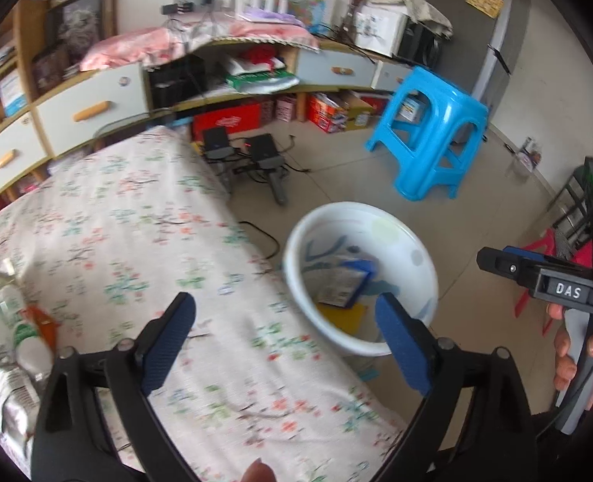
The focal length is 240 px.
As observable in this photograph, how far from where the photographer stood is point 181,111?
665 millimetres

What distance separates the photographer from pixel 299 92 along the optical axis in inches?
32.27

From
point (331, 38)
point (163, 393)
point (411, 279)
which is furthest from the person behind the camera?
point (331, 38)

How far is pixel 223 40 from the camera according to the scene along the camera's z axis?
19.63 inches

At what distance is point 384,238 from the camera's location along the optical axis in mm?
318

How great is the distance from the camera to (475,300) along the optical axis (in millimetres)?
608

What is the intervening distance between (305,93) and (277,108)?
148 mm

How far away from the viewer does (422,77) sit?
610 mm

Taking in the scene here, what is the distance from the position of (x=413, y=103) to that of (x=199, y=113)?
4.487ft

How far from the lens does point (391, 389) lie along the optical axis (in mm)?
431

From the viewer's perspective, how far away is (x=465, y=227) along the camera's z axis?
0.801 meters

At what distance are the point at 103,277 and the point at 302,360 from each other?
201 mm

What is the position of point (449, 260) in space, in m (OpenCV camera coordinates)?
(0.529, 0.072, 0.686)

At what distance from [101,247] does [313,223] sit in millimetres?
243

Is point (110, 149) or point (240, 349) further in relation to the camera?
point (110, 149)

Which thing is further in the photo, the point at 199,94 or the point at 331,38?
the point at 331,38

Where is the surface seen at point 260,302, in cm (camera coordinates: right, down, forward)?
(-3.0, 5.2, 19.2)
